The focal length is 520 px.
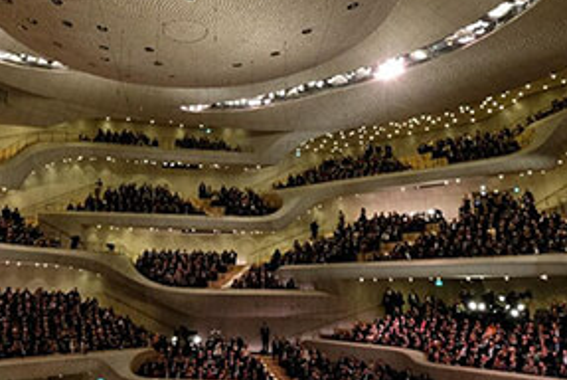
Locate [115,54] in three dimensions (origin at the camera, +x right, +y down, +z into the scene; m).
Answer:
(-3.83, -3.07, 11.17)

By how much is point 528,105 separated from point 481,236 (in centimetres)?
812

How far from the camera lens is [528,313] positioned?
19.3 metres

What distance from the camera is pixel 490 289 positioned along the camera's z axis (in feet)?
67.8

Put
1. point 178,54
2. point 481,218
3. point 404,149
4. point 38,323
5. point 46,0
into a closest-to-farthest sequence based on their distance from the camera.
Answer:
1. point 46,0
2. point 178,54
3. point 38,323
4. point 481,218
5. point 404,149

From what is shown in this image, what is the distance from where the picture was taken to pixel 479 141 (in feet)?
75.1

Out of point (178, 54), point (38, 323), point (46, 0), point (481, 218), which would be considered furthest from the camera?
point (481, 218)

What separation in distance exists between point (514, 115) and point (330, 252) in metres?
10.3

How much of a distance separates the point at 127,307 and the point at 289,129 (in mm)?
11527

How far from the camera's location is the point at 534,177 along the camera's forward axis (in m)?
23.2

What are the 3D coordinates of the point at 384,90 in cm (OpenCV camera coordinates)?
(366, -384, 2063)

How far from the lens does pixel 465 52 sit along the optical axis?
17.2m

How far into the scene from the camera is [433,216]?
23.9 m

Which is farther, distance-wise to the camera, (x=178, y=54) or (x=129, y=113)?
(x=129, y=113)

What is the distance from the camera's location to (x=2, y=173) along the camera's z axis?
19.2 metres

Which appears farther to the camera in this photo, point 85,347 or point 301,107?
point 301,107

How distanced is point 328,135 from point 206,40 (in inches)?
671

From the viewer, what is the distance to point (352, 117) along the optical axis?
23838 millimetres

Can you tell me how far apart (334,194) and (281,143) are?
386 centimetres

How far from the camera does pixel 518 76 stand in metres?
19.7

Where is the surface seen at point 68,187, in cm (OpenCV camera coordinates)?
(-1030, -15, 2331)

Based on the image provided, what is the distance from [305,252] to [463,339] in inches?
296

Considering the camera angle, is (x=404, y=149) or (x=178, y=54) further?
(x=404, y=149)
